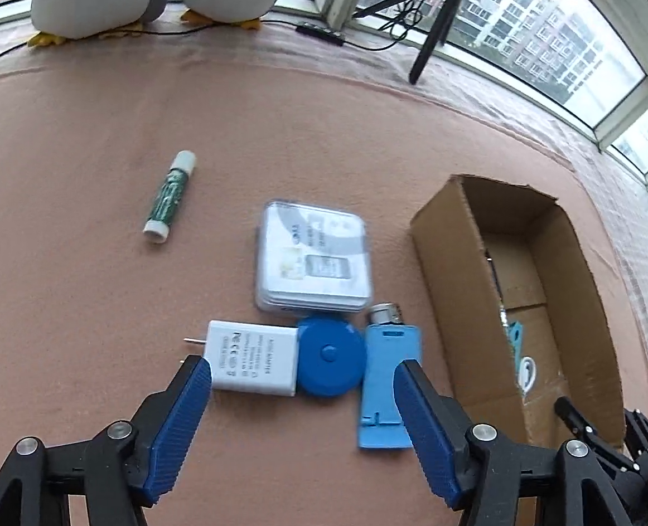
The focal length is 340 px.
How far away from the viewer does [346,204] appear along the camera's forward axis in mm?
267

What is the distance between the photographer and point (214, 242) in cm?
21.4

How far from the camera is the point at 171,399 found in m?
0.082

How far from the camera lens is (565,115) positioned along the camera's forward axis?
0.682 meters

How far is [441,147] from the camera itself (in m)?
0.360

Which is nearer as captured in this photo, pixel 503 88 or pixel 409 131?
pixel 409 131

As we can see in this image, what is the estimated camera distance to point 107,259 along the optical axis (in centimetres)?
18.3

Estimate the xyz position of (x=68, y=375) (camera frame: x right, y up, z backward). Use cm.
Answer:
(-14.2, -6.3, -14.5)

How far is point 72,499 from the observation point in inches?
4.47

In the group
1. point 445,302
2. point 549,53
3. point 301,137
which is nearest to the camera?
point 445,302

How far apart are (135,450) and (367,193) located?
0.835 ft

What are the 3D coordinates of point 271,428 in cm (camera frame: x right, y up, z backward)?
(-2.8, -9.3, -17.5)

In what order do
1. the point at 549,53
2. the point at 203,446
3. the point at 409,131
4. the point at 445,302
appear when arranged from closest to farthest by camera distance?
the point at 203,446, the point at 445,302, the point at 409,131, the point at 549,53

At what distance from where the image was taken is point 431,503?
180 mm

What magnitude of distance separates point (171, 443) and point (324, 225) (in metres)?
0.168

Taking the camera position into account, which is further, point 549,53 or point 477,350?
point 549,53

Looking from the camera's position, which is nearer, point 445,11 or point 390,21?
point 445,11

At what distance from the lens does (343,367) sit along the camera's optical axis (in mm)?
193

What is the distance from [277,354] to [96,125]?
0.236m

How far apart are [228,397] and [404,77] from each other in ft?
1.463

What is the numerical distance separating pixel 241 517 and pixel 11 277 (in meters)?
0.203

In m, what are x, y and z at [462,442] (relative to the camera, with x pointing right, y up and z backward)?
(0.034, -0.043, -0.070)

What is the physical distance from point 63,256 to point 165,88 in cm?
18.3
